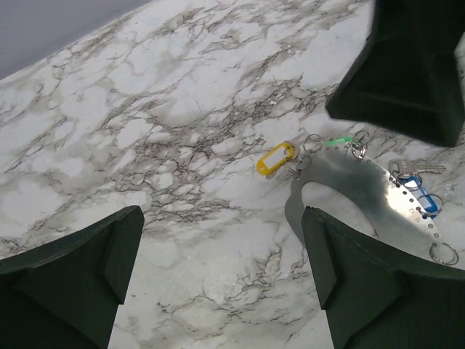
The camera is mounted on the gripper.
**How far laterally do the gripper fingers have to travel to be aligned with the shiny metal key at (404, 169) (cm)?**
right: 18.9

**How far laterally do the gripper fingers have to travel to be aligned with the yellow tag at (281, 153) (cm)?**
right: 6.3

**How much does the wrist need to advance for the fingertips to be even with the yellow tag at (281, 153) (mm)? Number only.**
161

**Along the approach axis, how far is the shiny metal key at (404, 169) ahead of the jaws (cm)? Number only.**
12.0

